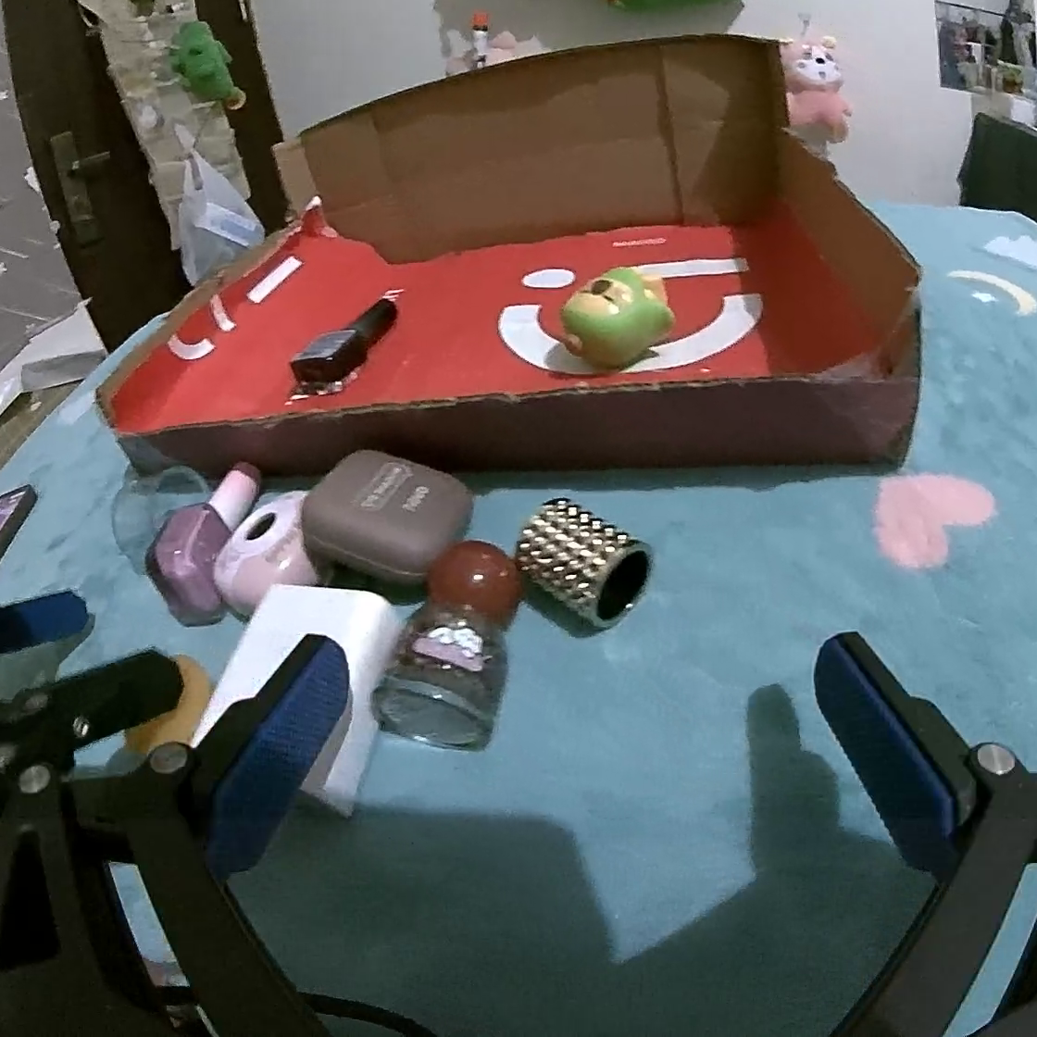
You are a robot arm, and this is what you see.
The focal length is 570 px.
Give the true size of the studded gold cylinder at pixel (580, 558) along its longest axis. 3.7 cm
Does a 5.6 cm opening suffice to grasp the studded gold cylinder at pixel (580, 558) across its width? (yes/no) yes
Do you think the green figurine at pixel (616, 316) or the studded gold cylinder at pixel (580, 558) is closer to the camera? the studded gold cylinder
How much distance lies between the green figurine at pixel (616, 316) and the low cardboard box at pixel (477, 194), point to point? 23.0 cm
